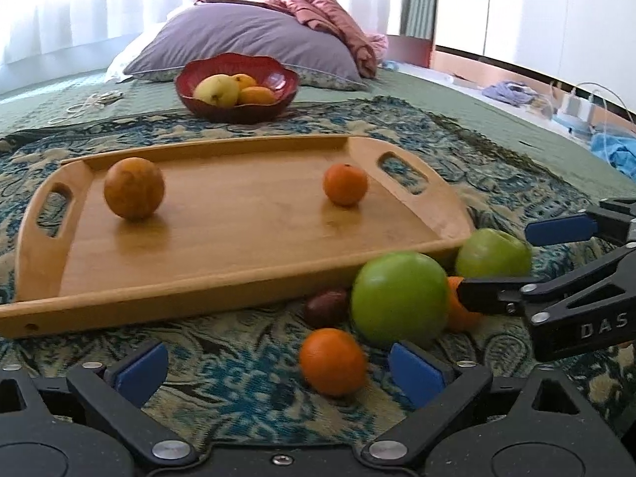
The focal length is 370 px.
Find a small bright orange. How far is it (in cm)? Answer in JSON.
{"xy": [331, 357], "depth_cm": 17.1}
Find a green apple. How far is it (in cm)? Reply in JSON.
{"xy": [400, 291], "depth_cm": 18.7}
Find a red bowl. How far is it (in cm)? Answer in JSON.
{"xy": [265, 70], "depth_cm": 64.9}
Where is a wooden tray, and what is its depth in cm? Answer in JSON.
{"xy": [246, 228], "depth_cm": 29.1}
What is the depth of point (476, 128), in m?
0.677
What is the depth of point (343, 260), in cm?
23.1
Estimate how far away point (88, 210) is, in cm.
30.6
